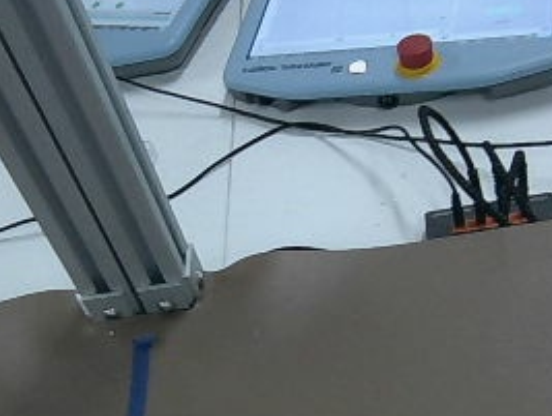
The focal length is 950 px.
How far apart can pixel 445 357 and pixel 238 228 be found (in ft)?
0.969

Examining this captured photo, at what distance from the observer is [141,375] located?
0.533 metres

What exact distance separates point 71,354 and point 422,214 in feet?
0.961

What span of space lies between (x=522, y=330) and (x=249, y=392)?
149 millimetres

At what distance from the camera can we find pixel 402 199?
0.736 m

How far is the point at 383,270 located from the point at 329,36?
1.169ft

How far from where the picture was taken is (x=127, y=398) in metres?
0.525

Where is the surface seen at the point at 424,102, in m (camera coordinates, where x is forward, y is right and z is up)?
(0.802, 0.124, 0.087)

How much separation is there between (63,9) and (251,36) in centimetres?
46.2

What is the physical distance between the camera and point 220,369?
52.4cm

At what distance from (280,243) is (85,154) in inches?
11.13

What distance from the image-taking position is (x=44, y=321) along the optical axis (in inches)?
22.86

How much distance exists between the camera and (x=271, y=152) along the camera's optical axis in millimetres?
814

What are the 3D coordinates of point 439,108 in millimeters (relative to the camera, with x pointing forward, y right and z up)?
(793, 135, 81)

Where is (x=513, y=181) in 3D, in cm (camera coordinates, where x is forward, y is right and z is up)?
(65.0, 16.2, 1.8)

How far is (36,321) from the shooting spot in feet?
1.910

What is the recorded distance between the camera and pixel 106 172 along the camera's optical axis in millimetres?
486

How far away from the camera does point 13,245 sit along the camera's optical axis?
0.808 meters
